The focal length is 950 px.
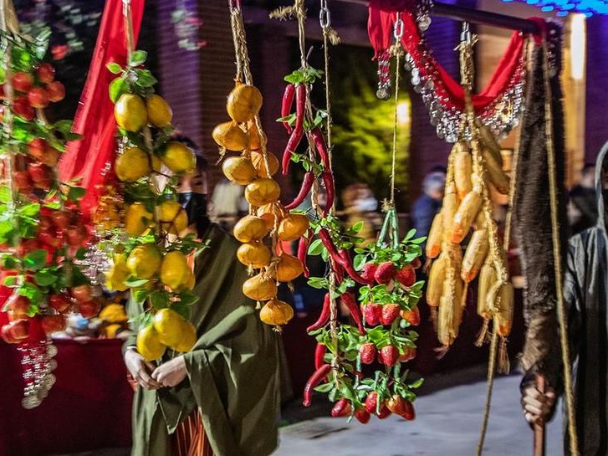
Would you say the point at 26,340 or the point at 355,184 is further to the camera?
the point at 355,184

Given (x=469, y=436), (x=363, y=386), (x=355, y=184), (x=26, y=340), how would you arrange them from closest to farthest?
(x=26, y=340) → (x=363, y=386) → (x=469, y=436) → (x=355, y=184)

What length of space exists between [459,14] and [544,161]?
1.95ft

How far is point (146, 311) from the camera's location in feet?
8.75

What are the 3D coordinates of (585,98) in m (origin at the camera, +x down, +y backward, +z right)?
(-1.99, -16.39, 4.35)

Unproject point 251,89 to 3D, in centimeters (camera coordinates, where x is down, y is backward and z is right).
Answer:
(-38, -274, -16)

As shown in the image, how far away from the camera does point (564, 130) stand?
3721 mm

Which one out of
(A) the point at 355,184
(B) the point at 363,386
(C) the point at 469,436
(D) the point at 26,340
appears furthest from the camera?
(A) the point at 355,184

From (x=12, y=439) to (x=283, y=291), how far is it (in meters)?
2.67

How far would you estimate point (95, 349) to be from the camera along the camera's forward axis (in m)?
7.18

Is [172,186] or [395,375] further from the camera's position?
[395,375]

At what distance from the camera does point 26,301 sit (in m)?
2.20

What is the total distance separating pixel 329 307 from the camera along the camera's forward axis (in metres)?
3.32

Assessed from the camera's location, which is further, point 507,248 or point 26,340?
point 507,248

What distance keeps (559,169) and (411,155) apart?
36.8 feet

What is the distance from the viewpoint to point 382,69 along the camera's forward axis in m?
3.43

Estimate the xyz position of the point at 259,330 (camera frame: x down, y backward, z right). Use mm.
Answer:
(357, -3316, -157)

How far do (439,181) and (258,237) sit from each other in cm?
648

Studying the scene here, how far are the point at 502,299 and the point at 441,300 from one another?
0.21m

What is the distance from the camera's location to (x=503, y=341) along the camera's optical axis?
3.79 m

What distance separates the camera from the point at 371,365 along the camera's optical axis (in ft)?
11.1

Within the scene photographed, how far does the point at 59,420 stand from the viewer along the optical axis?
7.01 meters

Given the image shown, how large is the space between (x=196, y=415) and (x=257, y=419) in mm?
262
